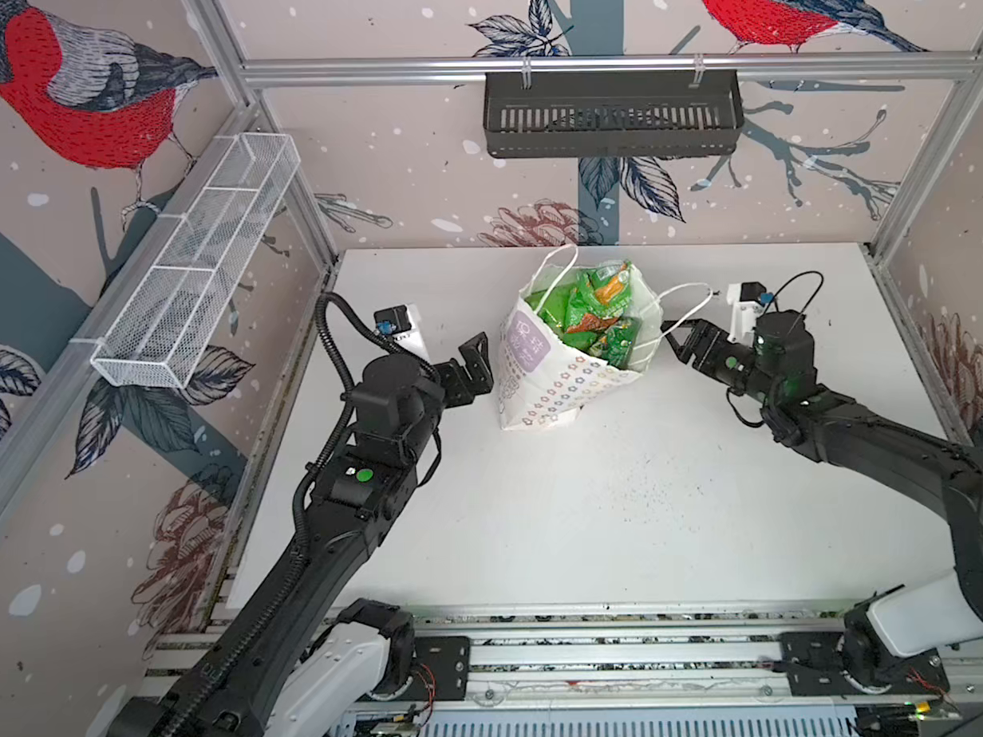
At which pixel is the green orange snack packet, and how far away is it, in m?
(605, 294), 0.883 m
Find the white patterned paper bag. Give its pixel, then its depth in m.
(570, 332), 0.875 m
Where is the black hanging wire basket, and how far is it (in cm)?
(566, 115), 107.6 cm
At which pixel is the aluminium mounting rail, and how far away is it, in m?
(175, 662), 0.771 m
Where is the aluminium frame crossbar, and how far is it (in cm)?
(262, 69), 93.5 cm
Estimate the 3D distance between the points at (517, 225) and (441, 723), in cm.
84.9
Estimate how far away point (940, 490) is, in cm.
47.0
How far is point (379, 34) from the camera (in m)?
0.92
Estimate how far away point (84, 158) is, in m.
0.67
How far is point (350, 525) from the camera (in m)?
0.52
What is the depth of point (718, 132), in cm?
94.2
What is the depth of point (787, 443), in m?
0.67
